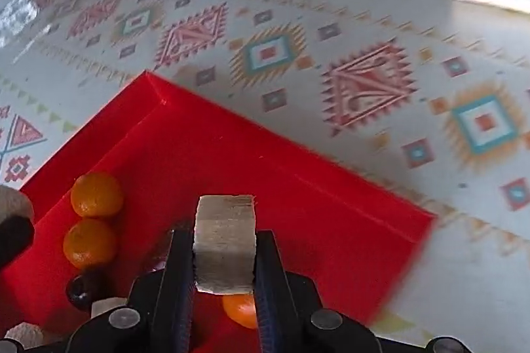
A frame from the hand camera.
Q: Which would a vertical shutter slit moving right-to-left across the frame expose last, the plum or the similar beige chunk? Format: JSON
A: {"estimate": "the plum"}
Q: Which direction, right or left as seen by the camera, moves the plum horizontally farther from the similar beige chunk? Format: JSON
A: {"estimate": "left"}
